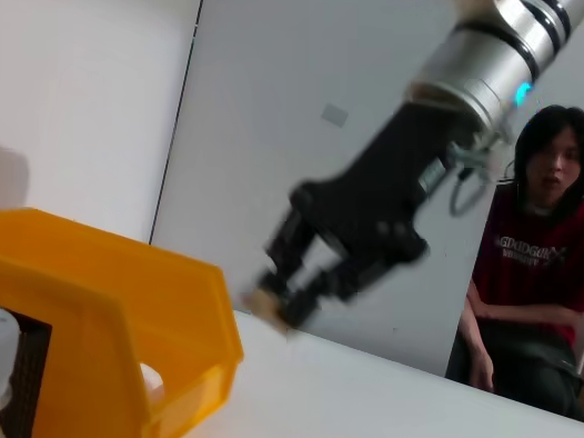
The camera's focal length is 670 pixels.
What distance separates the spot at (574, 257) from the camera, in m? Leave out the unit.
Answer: 1.723
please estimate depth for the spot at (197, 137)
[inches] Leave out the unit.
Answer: 32.7
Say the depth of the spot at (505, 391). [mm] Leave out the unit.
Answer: 1696
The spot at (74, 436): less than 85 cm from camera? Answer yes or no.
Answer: Yes
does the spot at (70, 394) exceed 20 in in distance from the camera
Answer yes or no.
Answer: No
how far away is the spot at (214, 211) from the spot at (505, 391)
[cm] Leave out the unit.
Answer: 114.8
